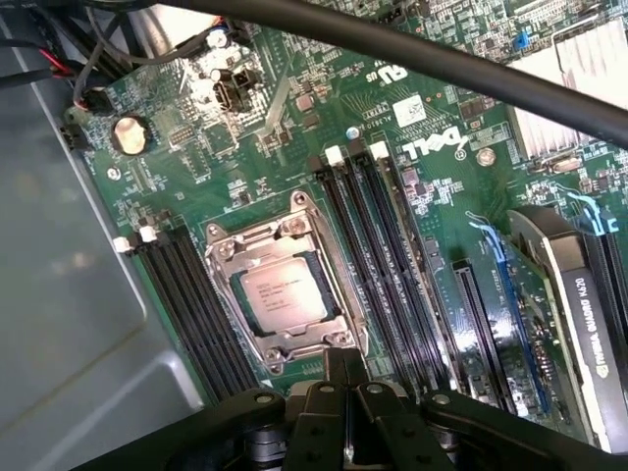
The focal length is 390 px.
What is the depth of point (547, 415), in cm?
20.7
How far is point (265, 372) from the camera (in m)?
0.246
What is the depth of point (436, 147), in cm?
18.4
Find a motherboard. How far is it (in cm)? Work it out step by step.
Location: (310, 196)
Edges: (101, 196), (621, 259)
Apparent size = √((621 - 101)² + (259 - 196)²) = 524 px
Actual size ≈ 27.8 cm
Depth = focal length · actual size / apparent size = 390 · 27.8 / 524 = 20.7 cm
